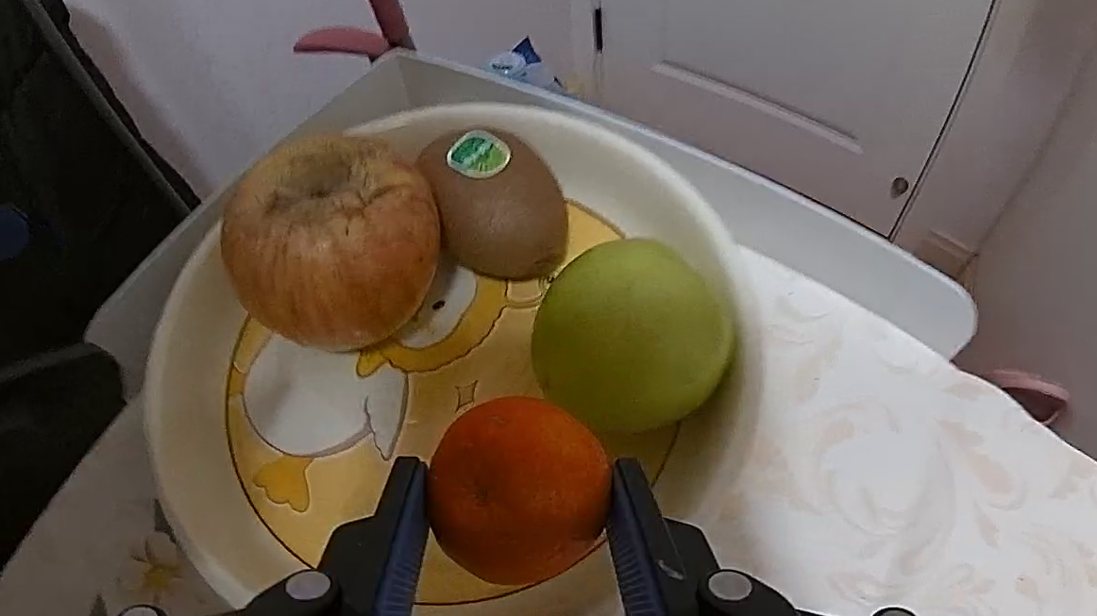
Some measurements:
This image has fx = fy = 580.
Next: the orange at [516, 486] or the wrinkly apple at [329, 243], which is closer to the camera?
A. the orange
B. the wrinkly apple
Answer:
A
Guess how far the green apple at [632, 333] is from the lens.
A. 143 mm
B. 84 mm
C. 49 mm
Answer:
A
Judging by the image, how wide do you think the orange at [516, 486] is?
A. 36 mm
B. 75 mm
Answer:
A
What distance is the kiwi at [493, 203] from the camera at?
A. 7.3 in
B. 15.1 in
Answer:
A
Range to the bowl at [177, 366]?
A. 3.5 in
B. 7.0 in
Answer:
B
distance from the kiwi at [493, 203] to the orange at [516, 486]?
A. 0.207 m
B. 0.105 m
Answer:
B
